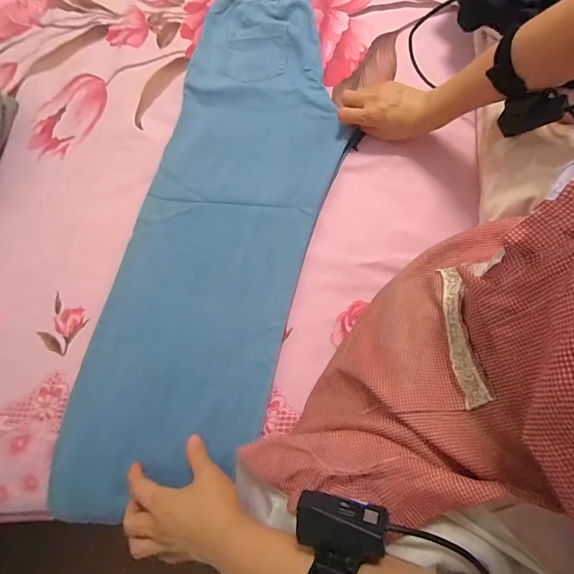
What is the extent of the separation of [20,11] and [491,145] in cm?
92.6

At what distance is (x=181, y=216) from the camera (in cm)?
56.5

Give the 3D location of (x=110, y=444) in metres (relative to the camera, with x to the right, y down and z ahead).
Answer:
(-0.210, 0.188, 0.491)

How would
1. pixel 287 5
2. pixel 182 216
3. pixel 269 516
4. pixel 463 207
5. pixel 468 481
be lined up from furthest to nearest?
pixel 287 5, pixel 182 216, pixel 463 207, pixel 269 516, pixel 468 481

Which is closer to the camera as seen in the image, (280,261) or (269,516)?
(269,516)

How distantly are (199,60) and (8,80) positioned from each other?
1.203ft

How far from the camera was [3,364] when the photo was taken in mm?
540

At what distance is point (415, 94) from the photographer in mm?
487

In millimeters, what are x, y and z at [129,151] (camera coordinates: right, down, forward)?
(-255, -225, 617)

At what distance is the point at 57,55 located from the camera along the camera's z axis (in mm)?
707

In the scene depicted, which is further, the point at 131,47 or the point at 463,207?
the point at 131,47

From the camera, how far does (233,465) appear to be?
17.63 inches

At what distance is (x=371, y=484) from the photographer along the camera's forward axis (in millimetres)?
331

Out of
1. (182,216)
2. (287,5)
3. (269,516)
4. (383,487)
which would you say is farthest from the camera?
(287,5)

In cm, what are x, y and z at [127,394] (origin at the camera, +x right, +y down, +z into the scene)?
(-19.7, 13.2, 50.1)

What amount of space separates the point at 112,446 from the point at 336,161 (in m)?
0.481

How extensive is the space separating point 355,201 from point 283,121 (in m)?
0.186

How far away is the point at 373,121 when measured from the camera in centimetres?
50.5

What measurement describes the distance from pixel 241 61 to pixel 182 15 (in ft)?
0.612

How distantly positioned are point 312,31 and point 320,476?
68.0 centimetres

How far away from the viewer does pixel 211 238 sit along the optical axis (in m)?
0.545

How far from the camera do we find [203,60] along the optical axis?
64.1 centimetres
